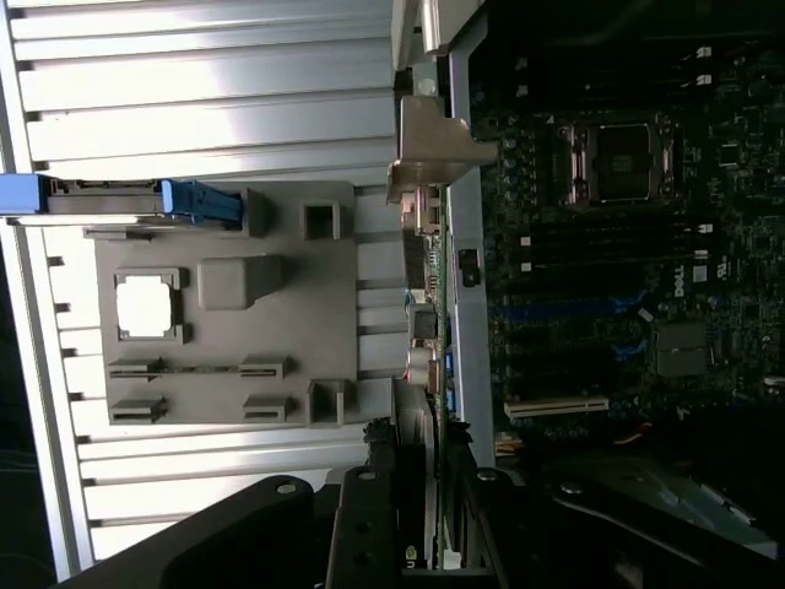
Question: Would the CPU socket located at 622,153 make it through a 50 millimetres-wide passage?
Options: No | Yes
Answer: No

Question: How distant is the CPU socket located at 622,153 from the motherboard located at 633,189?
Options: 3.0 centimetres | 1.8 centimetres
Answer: 3.0 centimetres

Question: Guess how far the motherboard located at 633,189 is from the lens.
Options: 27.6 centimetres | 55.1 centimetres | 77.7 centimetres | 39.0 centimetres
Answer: 39.0 centimetres

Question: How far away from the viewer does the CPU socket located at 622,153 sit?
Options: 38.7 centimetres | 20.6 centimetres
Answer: 38.7 centimetres

